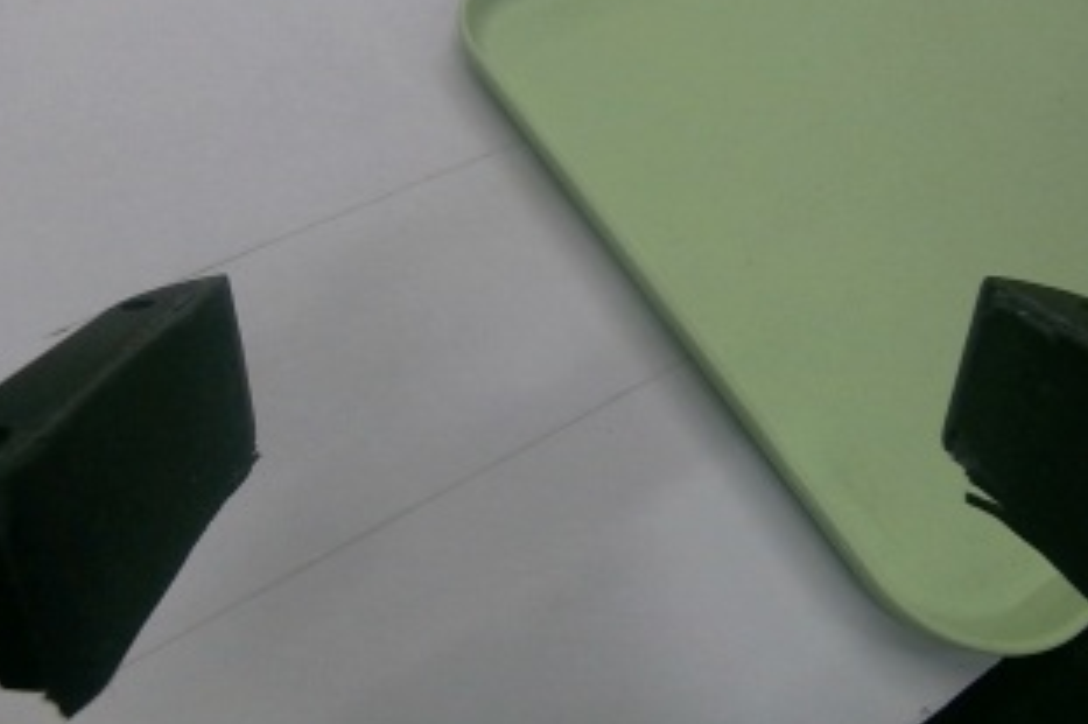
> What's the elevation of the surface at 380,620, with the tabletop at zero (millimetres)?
approximately 0mm
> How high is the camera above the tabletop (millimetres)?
approximately 190mm
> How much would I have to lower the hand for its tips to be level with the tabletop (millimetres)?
approximately 96mm
